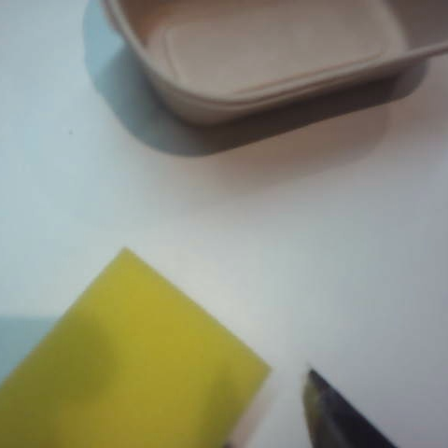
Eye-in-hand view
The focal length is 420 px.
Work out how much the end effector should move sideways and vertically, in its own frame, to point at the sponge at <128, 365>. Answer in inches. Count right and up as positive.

-0.4, -1.3

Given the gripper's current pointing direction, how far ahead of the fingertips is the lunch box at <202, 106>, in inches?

4.4

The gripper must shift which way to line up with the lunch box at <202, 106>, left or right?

right

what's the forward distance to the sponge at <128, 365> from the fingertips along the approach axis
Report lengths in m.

0.039

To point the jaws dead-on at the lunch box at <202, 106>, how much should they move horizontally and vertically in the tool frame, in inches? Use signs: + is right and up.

0.7, 1.5

